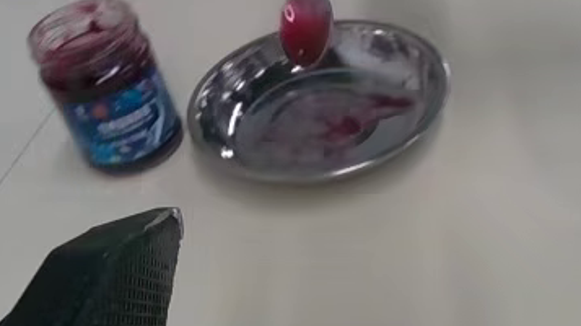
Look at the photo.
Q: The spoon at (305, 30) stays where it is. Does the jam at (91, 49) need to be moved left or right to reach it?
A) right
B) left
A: A
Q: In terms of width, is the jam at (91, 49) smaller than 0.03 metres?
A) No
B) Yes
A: A
